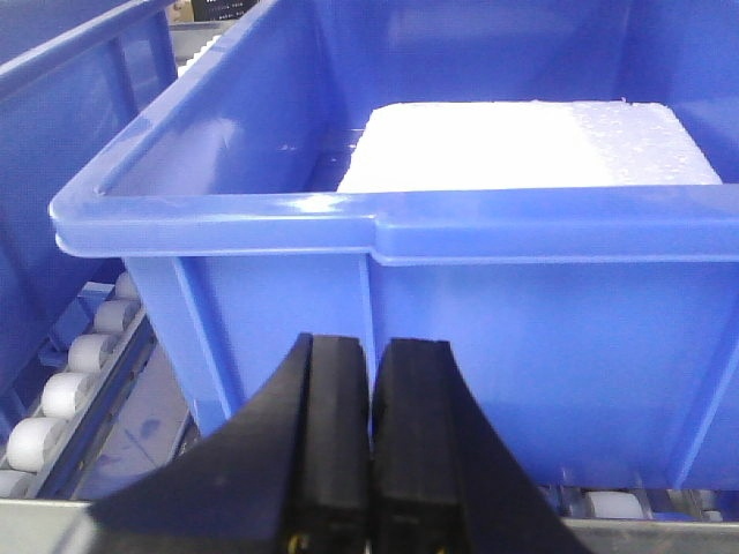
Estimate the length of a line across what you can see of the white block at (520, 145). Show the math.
Actual span ≈ 24.0 cm
Edge pixels: (355, 149), (693, 141)
Apparent span = √((693 − 355)² + (149 − 141)²) = 338 px
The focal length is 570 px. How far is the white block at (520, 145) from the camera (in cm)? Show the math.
Depth = focal length × actual span / apparent span = 570 × 24.0 / 338 = 40.5 cm
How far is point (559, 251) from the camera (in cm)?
17.2
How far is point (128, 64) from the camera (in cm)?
49.6
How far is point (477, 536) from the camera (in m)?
0.064
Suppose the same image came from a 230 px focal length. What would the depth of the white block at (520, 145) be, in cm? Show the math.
Depth = focal length × actual span / apparent span = 230 × 24.0 / 338 = 16.3 cm
